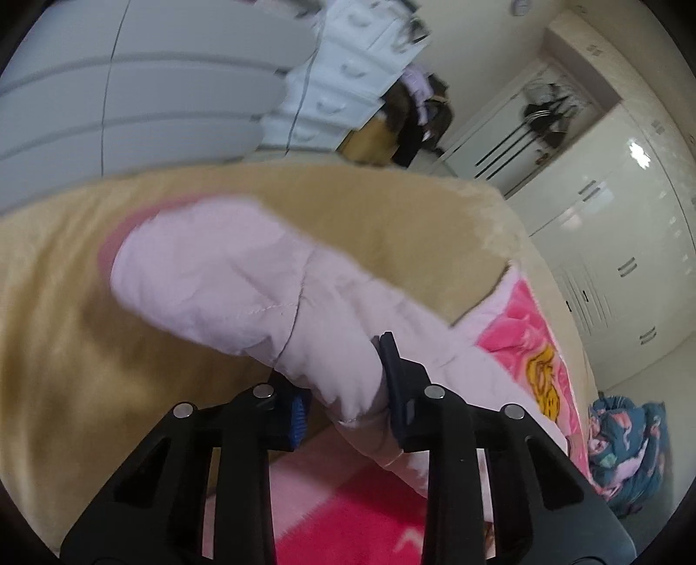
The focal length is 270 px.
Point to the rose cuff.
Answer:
[117,235]

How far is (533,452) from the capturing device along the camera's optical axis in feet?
0.158

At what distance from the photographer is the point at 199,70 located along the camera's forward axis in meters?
0.470

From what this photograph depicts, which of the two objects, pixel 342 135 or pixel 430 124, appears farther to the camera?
pixel 430 124

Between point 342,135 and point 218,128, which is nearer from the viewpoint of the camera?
point 218,128

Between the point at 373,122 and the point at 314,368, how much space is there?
1.385 m

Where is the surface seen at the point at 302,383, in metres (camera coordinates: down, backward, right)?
(0.037, -0.086, -0.016)

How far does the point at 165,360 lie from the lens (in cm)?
13.5

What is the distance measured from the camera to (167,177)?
0.721 ft

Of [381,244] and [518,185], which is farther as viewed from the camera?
[518,185]

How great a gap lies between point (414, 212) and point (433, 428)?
1.325ft

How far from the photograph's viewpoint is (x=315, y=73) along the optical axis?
2.514ft

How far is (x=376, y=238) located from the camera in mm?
324

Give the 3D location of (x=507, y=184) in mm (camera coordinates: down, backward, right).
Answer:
(-1051, -2527, 1811)

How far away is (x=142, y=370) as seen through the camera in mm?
123

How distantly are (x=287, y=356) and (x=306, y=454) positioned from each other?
0.342 ft

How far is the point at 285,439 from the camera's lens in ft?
0.207

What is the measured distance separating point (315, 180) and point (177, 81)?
0.579 m
